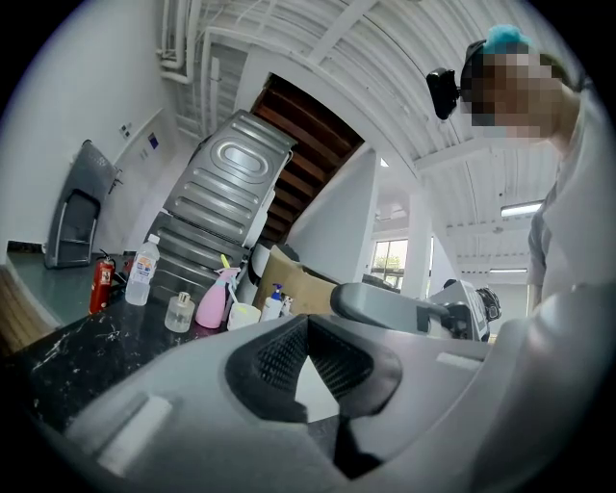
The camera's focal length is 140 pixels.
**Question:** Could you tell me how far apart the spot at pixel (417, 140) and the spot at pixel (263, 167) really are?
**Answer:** 1.89 meters

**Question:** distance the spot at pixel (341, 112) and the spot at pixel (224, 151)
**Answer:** 1.25 meters

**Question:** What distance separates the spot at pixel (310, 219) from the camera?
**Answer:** 2.32 meters

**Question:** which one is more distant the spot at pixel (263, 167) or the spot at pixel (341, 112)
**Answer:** The spot at pixel (341, 112)

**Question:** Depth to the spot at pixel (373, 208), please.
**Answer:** 1.31 meters

